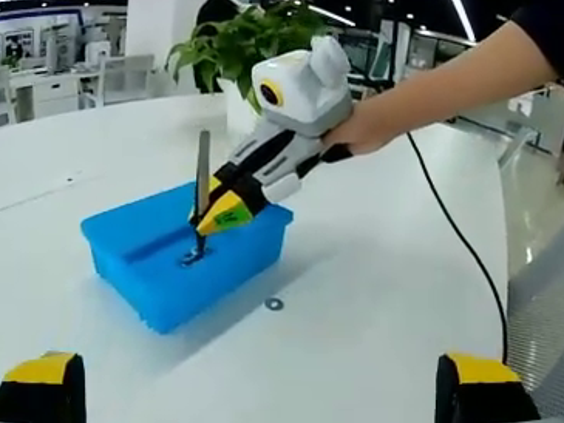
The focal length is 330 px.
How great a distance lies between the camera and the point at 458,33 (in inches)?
173.95

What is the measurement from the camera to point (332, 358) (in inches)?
8.96

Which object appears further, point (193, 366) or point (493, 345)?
point (493, 345)

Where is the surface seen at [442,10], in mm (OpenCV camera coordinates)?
(2810, -3415, 4312)

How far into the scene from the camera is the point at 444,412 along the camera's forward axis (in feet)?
0.255

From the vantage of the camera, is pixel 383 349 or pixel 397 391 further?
pixel 383 349

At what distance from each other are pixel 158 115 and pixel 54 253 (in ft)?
2.330

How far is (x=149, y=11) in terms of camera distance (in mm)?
2848

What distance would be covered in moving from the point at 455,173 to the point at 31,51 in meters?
6.302

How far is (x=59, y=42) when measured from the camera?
2.384 metres

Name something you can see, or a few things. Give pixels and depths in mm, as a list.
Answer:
- green plant [252,34]: 640 mm

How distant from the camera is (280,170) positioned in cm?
27.8

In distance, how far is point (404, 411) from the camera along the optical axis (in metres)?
0.186

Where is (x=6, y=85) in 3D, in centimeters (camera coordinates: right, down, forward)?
(-196.5, -92.8, 160.2)

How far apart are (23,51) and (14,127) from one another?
538.4 centimetres

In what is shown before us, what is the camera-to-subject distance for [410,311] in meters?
0.285

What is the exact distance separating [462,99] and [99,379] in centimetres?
37.6

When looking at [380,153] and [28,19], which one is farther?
[28,19]
